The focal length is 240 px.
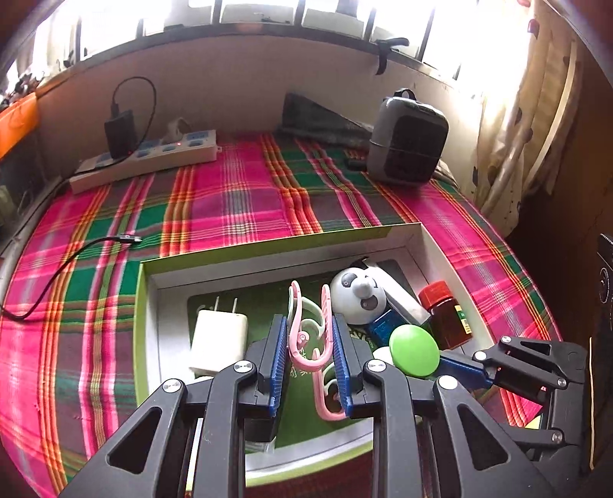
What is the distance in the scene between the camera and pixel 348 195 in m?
0.278

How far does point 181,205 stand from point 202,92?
0.790ft

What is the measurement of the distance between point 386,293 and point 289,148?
290 mm

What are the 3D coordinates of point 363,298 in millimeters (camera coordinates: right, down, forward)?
(40, 27, 162)

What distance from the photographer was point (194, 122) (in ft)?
1.090

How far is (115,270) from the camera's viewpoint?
164 mm

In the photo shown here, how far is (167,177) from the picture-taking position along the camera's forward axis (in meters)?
0.264

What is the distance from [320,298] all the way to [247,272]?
0.059 meters

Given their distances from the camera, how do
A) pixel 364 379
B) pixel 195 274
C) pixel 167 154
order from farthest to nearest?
pixel 167 154 → pixel 195 274 → pixel 364 379

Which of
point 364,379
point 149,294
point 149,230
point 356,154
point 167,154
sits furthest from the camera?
point 356,154

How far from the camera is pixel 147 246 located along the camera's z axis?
0.186m

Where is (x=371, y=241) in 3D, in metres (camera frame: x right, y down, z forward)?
(0.057, -0.016, 0.201)

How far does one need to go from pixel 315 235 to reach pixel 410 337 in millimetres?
99

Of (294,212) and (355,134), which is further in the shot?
(355,134)

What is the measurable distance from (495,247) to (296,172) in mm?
325

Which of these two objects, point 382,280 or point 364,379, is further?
point 382,280

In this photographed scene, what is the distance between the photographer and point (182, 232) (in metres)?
0.205

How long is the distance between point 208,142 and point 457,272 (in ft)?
1.202

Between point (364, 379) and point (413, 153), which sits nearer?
point (364, 379)

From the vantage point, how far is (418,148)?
10.84 inches

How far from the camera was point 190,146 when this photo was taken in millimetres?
277

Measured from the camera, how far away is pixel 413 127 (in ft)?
0.828

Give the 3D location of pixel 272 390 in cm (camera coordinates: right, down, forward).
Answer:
(-1.2, 4.5, 7.2)
